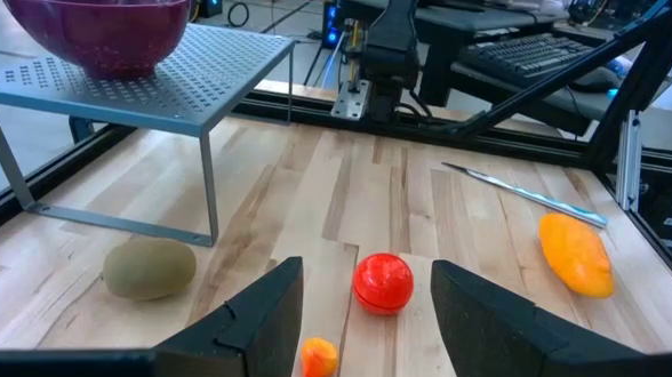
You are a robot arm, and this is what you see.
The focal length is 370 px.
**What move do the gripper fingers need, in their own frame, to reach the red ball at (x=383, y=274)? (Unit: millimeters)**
right by 31 mm, down by 106 mm, forward by 183 mm

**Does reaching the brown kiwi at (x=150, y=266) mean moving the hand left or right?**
left

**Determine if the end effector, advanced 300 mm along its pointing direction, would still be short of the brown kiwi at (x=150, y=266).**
no

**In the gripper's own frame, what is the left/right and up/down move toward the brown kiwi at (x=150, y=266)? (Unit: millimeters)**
left by 158 mm, down by 89 mm

